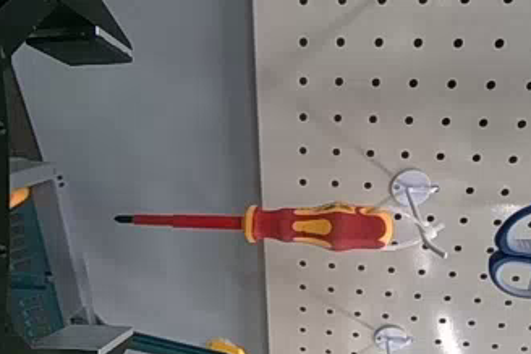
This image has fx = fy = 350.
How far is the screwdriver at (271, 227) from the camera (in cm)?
24.7
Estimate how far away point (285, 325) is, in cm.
38.6
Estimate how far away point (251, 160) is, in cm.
35.0
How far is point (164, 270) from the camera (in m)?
0.425
